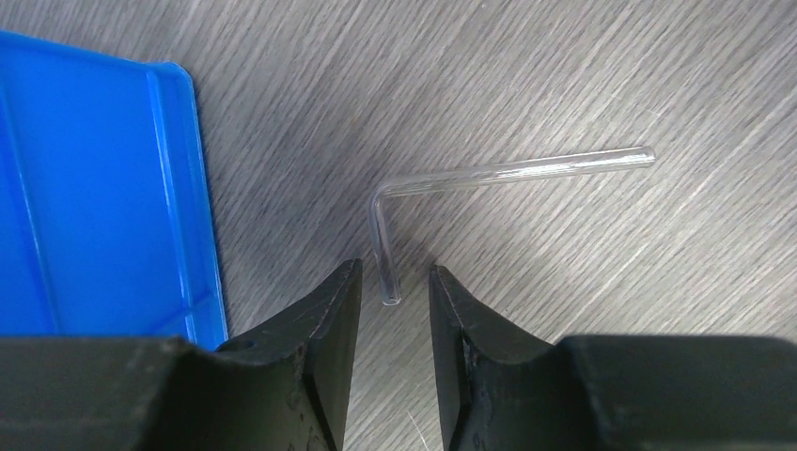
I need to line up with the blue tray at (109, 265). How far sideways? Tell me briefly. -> Approximately 7.7 cm to the left.
